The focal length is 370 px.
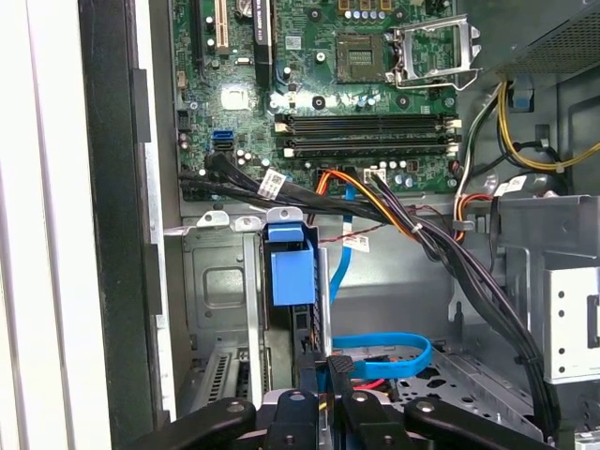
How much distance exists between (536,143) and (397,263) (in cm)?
17.5

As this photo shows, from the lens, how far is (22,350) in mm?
322

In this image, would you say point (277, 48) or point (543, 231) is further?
point (277, 48)

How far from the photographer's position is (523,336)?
0.747ft

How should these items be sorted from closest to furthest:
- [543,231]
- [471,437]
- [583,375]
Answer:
[471,437]
[583,375]
[543,231]

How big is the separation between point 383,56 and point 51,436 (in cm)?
44.8

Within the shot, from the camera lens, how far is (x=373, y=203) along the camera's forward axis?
27.8 cm

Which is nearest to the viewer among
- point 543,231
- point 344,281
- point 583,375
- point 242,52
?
point 583,375

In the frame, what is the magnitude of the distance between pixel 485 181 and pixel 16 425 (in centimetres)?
47.8

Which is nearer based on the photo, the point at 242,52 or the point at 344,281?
the point at 242,52

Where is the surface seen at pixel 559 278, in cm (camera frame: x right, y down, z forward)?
(13.6, 2.5, 19.1)

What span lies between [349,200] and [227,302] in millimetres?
143

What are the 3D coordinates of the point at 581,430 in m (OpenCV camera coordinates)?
(0.159, 0.113, 0.207)

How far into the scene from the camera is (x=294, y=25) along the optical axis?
1.041 feet

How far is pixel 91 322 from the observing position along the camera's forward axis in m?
0.327

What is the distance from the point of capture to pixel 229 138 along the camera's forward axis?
30.8cm

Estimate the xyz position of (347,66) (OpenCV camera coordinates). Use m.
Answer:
(0.042, -0.143, 0.321)

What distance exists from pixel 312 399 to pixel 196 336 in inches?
9.46

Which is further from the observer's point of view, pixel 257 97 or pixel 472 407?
pixel 257 97

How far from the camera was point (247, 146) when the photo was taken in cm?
31.5

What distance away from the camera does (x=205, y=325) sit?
0.329 m

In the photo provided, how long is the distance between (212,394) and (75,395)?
0.165m

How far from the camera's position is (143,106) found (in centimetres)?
16.2
